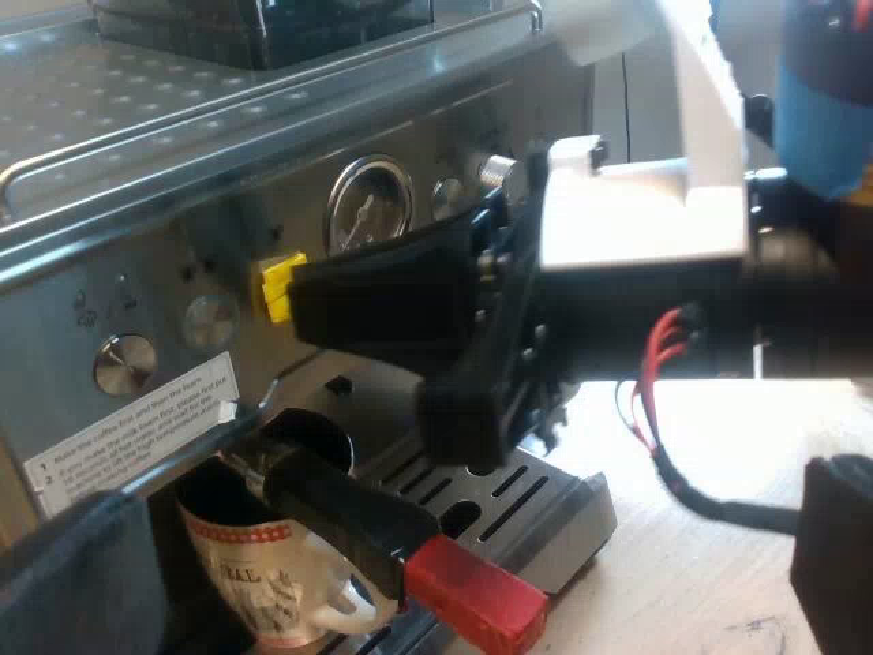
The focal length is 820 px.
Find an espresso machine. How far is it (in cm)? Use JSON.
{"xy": [164, 164], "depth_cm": 23.3}
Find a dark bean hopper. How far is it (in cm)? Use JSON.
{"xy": [273, 27], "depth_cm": 30.4}
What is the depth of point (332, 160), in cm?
27.3
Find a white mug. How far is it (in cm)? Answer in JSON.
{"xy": [273, 580], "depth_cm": 37.1}
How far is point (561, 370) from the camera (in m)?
0.24
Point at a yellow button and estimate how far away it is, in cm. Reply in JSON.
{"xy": [280, 284], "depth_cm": 27.0}
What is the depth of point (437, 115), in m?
0.30
